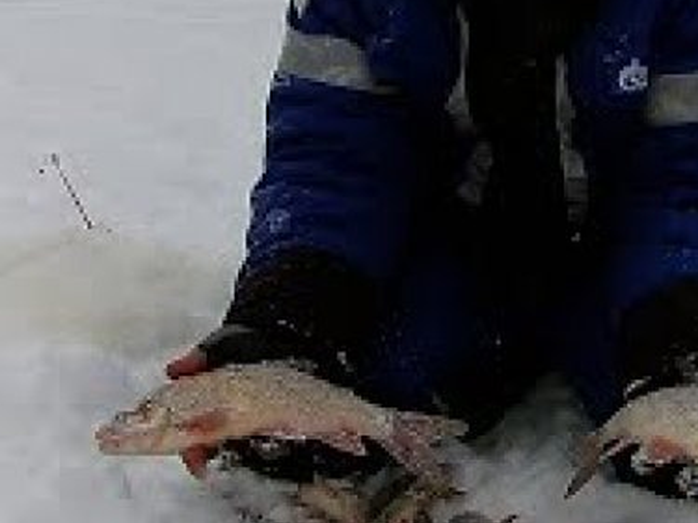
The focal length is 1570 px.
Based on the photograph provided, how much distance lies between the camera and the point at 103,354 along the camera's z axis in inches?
143

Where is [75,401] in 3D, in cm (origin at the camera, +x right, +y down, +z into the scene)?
(-57, 29, 344)

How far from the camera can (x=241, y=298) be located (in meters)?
3.15

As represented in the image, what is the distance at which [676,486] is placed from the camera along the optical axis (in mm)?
2930

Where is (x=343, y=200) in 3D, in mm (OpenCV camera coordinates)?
(-11, -130, 3354)

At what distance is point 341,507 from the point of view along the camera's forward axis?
9.83ft

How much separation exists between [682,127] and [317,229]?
0.80 meters

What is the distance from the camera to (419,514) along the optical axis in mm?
2970

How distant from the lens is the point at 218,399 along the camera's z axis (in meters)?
2.79

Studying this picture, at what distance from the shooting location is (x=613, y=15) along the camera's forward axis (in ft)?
10.6

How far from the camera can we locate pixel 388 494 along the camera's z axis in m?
3.06

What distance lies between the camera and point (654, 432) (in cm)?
264

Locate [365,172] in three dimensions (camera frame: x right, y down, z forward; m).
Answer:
(0.04, -0.19, 3.41)
